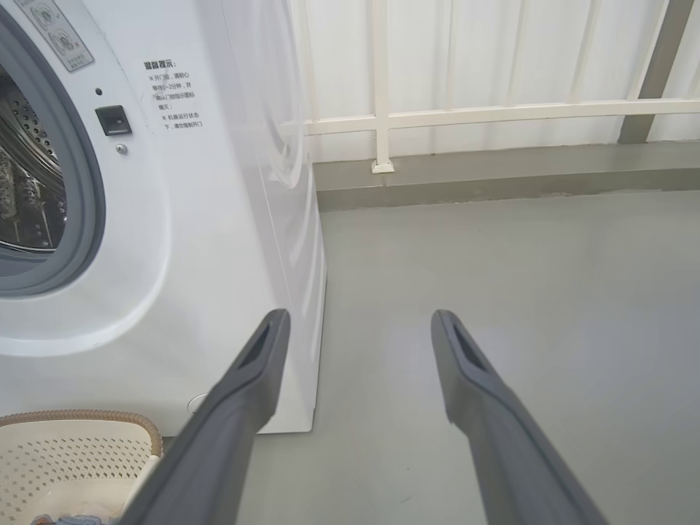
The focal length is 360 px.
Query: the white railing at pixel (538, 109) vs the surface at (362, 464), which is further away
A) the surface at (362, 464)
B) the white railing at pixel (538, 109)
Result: B
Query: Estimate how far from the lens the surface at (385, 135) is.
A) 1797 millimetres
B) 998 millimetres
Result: B
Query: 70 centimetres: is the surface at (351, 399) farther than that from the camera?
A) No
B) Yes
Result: A
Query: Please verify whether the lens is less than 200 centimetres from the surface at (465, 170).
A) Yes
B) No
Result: A
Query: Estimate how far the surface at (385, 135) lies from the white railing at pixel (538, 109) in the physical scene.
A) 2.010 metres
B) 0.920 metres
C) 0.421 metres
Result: C
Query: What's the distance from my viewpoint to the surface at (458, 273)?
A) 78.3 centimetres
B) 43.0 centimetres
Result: A
